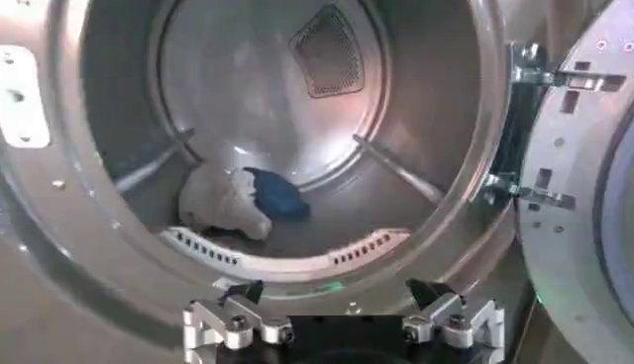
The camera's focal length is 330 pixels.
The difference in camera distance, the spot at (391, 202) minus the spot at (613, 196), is 3.9 centimetres.
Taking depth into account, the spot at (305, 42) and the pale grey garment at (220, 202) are 4.1 centimetres apart.
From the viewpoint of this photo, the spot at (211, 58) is 7.4 centimetres away.
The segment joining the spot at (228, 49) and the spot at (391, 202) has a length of 5.0 centimetres.
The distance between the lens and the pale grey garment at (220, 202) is 6.5 centimetres.
